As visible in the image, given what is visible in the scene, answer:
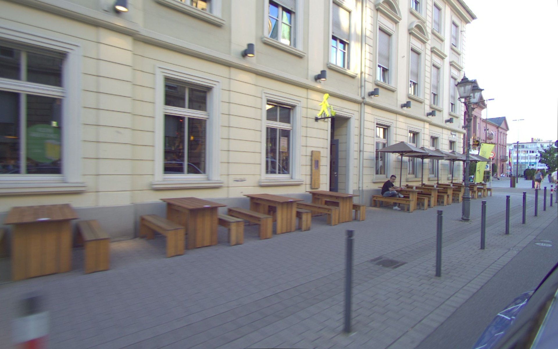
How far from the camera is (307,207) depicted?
8453mm

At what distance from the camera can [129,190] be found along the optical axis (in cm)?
578

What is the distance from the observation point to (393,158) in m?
12.8

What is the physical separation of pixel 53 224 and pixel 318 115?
25.0 ft

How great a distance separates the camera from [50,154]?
5130 millimetres

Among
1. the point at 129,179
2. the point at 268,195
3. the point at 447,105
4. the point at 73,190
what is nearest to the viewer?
the point at 73,190

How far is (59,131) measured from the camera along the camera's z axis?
5200 mm

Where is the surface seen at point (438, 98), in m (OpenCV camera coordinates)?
(9.41, -4.04, 16.65)

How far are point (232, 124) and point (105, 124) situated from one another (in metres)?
2.90

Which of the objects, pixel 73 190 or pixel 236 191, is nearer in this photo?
pixel 73 190

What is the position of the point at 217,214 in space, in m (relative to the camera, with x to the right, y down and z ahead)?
(-1.34, 0.97, 6.72)

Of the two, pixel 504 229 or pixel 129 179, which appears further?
pixel 504 229

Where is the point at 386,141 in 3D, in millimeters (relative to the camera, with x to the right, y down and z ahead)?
(4927, -1279, 12753)

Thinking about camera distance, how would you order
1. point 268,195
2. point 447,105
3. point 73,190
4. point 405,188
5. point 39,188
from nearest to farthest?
point 39,188 → point 73,190 → point 268,195 → point 405,188 → point 447,105

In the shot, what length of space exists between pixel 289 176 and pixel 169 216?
13.5ft

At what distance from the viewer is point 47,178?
508cm

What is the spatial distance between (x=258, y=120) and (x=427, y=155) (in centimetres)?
919

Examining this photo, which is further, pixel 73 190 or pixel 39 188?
pixel 73 190

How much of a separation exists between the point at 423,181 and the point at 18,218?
51.4ft

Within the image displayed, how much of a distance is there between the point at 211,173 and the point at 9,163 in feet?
12.4

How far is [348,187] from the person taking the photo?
11.0m

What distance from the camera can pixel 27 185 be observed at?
15.4ft

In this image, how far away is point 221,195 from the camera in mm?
7286
